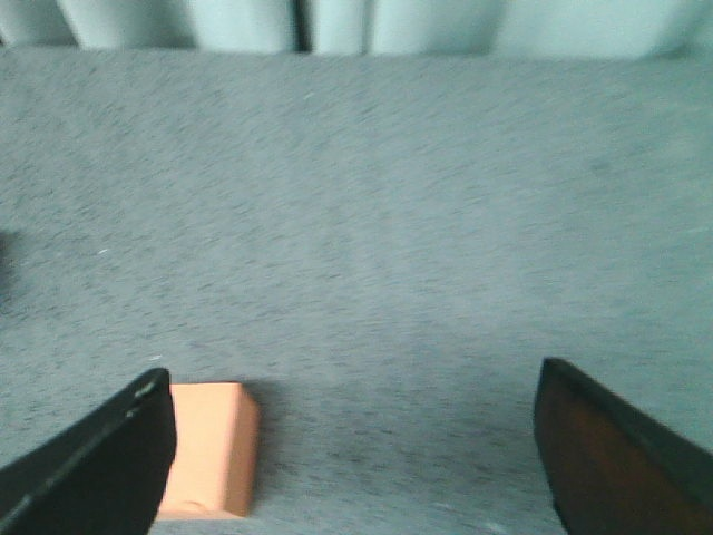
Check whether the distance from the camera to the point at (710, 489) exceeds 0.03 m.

yes

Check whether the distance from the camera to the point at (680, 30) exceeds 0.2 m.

yes

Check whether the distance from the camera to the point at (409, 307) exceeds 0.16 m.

yes

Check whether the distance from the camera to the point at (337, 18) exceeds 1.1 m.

no

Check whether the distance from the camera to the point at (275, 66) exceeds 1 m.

no

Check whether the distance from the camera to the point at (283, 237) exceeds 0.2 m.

yes

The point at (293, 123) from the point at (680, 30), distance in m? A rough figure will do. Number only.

0.32

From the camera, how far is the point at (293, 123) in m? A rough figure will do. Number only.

0.44

